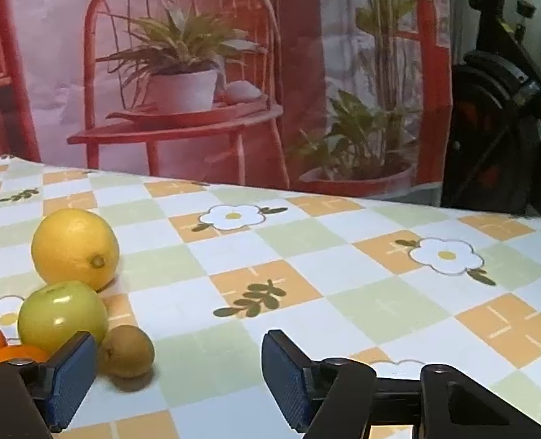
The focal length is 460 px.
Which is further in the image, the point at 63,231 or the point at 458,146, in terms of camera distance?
the point at 458,146

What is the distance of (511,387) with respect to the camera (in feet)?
0.651

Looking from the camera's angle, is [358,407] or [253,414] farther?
[253,414]

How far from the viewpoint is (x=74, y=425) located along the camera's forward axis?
0.604 feet

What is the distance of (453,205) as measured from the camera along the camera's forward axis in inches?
52.46

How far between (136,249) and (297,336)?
0.160 m

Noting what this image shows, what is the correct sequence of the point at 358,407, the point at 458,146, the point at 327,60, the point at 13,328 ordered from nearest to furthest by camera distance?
the point at 358,407
the point at 13,328
the point at 327,60
the point at 458,146

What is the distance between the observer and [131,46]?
2.790 ft

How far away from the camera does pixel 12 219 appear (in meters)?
0.412

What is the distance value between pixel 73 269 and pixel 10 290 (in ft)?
0.254

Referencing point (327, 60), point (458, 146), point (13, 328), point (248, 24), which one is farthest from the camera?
point (458, 146)

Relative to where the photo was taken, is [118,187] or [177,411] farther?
[118,187]

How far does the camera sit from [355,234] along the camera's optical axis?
365mm

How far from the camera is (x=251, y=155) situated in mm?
1040

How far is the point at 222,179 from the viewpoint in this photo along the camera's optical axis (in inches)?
40.66

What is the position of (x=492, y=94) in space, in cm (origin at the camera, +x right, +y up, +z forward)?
(61.1, 33.1, 111.9)

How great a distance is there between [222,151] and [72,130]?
32.5cm

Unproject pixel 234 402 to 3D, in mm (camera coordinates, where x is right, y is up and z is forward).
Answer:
(-14, -84, 203)

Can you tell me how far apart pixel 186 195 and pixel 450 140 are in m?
1.046

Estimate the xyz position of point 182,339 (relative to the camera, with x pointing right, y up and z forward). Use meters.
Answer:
(-0.047, -0.066, 0.246)

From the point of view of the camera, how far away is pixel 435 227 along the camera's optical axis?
373mm

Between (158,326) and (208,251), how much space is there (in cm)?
9.6

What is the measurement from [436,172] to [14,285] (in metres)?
1.185
